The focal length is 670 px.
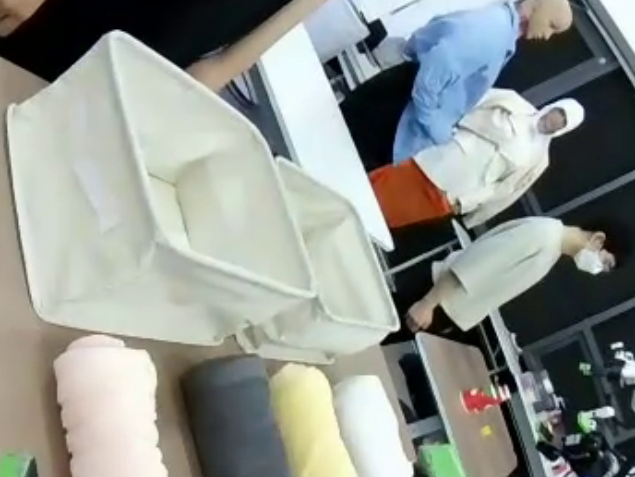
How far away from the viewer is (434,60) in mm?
2060

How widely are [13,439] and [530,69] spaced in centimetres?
454.9

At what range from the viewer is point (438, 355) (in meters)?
2.29

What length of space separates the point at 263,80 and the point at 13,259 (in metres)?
1.05

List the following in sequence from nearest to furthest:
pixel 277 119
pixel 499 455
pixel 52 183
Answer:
pixel 52 183, pixel 277 119, pixel 499 455

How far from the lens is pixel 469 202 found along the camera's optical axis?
131.52 inches

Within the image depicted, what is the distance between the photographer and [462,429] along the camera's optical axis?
217.1 centimetres

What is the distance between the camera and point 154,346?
0.62 meters

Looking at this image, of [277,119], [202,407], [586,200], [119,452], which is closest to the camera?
[119,452]

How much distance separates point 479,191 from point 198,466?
9.463 ft

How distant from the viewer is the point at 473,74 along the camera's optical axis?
211.6cm

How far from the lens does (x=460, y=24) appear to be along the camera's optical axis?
2060 millimetres

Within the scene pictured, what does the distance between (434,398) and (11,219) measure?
5.824 feet

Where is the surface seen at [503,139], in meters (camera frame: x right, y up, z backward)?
(0.900, 0.477, -3.139)

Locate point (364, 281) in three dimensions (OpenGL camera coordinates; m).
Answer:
(0.072, -0.065, -1.015)

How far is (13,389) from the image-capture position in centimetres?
43.5

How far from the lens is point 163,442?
0.56 metres

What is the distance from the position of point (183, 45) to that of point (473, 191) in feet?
8.82

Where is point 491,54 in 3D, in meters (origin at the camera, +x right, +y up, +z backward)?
(0.580, 0.599, -2.100)

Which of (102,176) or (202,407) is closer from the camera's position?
(102,176)

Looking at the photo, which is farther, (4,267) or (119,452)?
(4,267)

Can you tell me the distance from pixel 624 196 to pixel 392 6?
1954mm

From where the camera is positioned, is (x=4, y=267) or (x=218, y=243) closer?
(x=4, y=267)
